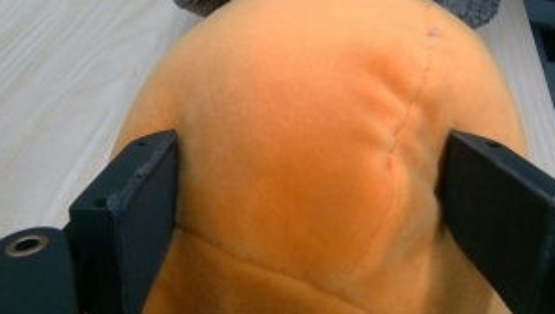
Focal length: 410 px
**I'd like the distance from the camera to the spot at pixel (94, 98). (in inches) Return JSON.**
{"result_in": 8.3}

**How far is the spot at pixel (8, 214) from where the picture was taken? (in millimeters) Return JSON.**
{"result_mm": 170}

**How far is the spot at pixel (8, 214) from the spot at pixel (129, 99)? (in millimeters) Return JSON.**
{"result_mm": 76}

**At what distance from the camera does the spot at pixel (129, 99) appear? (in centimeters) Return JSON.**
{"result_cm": 21.0}

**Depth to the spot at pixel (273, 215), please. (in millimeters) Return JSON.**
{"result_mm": 78}

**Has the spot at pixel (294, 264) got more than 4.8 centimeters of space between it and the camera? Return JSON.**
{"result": true}

